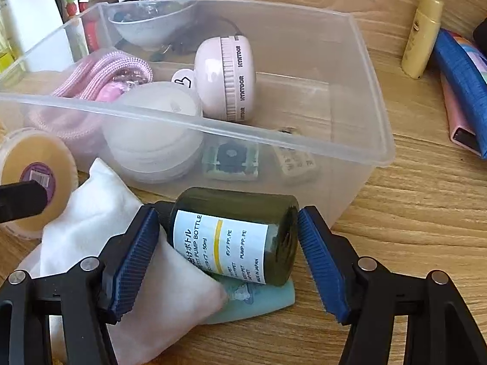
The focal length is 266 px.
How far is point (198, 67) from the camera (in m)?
0.17
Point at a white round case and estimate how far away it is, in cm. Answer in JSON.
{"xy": [154, 130], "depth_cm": 11.1}
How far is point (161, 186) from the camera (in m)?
0.15
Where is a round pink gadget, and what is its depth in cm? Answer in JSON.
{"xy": [226, 79], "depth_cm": 15.7}
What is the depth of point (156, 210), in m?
0.11
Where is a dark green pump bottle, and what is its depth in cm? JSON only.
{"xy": [231, 234], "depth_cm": 9.7}
